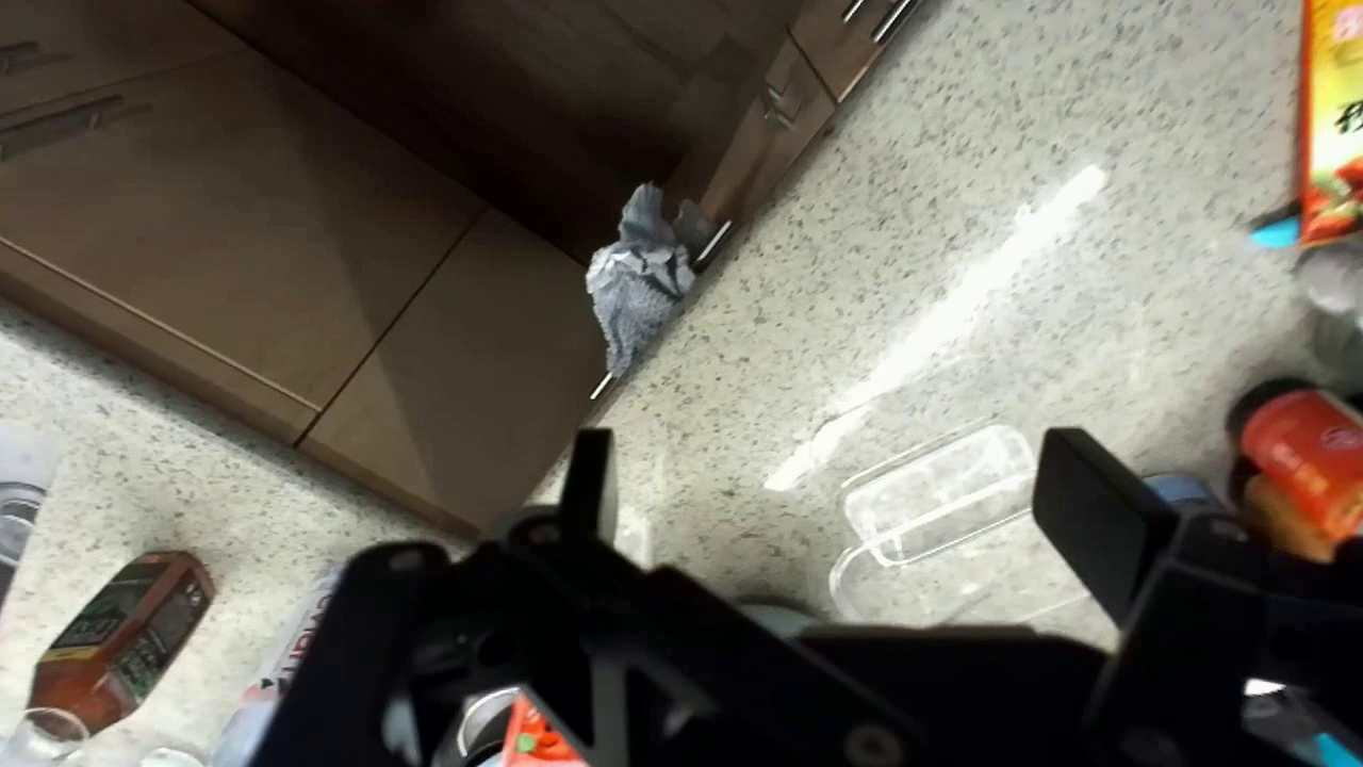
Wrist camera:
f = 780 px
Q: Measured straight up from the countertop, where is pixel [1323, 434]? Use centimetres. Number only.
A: 5.3
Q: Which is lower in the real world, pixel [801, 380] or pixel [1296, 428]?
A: pixel [801, 380]
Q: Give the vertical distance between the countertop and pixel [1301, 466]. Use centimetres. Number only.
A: 6.3
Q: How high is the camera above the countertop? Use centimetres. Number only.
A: 50.1
